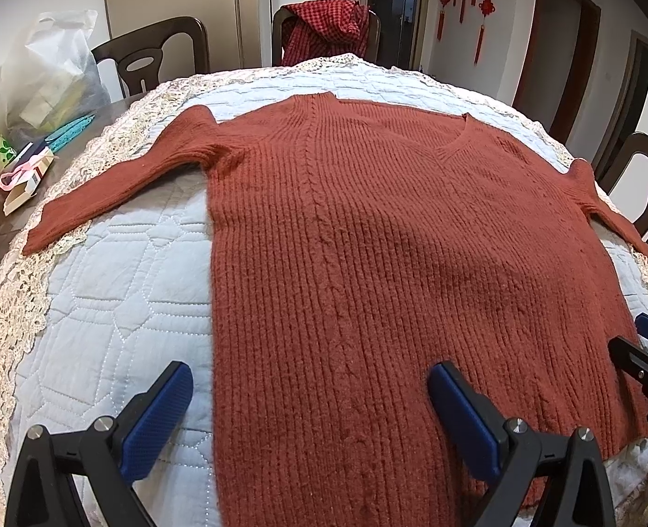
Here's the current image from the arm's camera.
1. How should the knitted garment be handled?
Grip gently, without stretching or snagging it.
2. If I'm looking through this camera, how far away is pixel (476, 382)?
Somewhere near 10.2 centimetres.
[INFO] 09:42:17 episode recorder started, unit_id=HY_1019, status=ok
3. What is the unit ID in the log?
The unit ID is HY_1019.
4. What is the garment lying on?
It is lying on a light blue quilted cover with a cream lace border.
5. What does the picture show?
A rust-red knitted sweater is spread out on a light blue quilted cover with lace edging, with black and blue gripper fingers in the foreground and chairs behind.
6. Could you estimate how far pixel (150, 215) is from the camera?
Close to 17.0 centimetres.
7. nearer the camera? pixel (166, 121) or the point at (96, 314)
The point at (96, 314), by the look of it.
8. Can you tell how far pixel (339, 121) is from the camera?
The depth is 25.4 centimetres.
